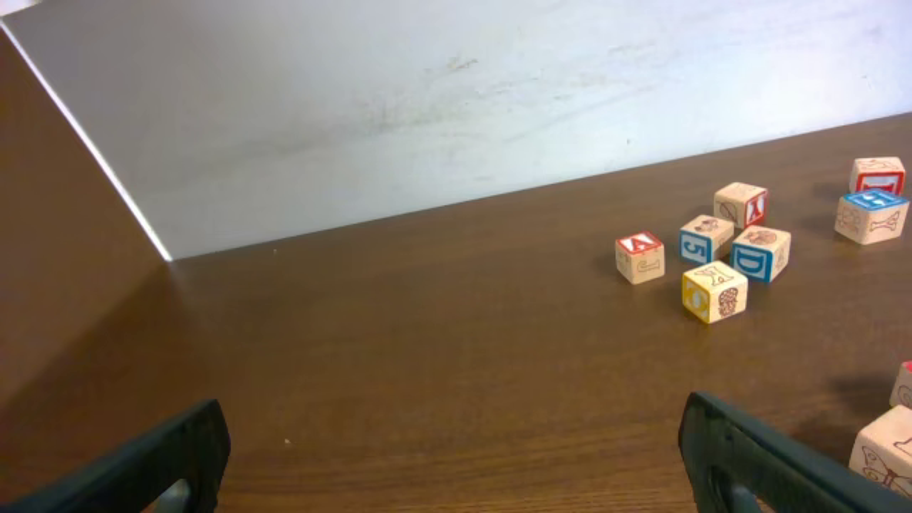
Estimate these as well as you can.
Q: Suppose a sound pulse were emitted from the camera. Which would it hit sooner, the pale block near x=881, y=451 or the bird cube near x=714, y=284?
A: The pale block.
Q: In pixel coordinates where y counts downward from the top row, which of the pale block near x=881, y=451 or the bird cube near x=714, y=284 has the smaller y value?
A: The bird cube.
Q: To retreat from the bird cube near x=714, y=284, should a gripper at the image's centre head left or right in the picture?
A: Left.
